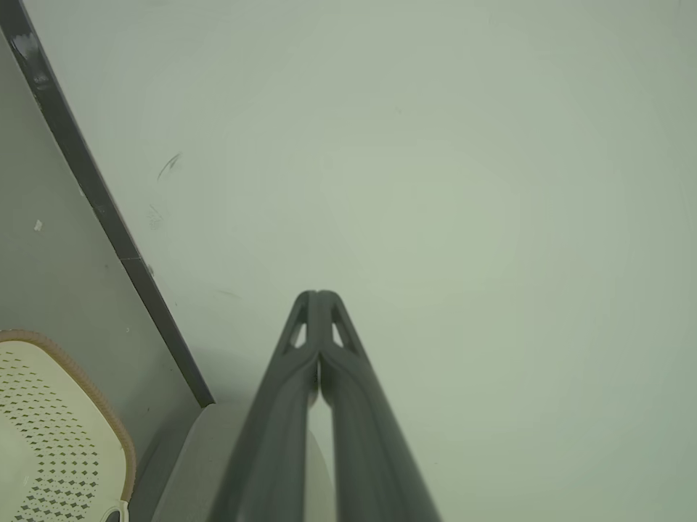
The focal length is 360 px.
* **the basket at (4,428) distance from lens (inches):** 14.6
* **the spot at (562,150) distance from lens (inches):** 18.7
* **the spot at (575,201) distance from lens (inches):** 20.0
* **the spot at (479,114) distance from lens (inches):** 18.2
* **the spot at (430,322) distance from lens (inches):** 25.3
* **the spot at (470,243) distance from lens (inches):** 21.9
